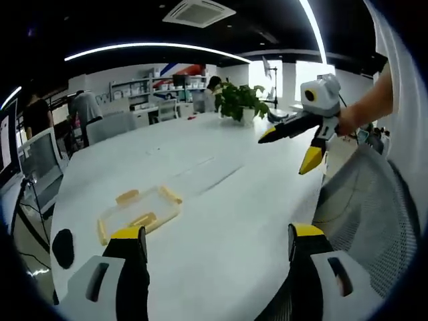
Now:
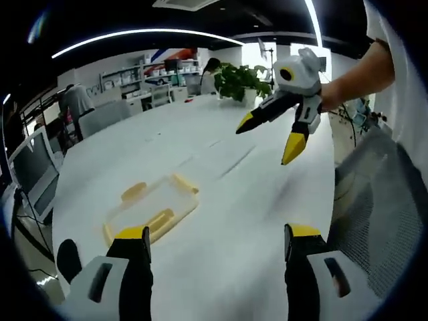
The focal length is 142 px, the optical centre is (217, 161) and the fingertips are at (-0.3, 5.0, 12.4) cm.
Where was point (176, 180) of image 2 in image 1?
[164, 191]
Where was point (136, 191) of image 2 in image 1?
[129, 196]
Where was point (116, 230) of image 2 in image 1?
[108, 226]
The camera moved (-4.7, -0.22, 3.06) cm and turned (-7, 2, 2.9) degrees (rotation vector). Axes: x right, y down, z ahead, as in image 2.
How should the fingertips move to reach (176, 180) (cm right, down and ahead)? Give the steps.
In image 1: (164, 191)
Lens distortion: too large to triangulate
Depth by eye ≈ 29.3 cm
Right of the camera ≈ -8.6 cm
Down from the camera ≈ 4.1 cm
Offset = (right, down, depth) - fingertips = (-8.6, 4.1, 29.3) - (-0.3, 5.0, 12.4) = (-8.3, -0.9, 16.9) cm
Between the fingers? no
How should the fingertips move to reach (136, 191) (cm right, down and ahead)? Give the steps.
In image 1: (129, 196)
Lens distortion: too large to triangulate
Depth by eye ≈ 24.1 cm
Right of the camera ≈ -15.9 cm
Down from the camera ≈ 5.9 cm
Offset = (right, down, depth) - fingertips = (-15.9, 5.9, 24.1) - (-0.3, 5.0, 12.4) = (-15.6, 0.9, 11.7) cm
Between the fingers? no
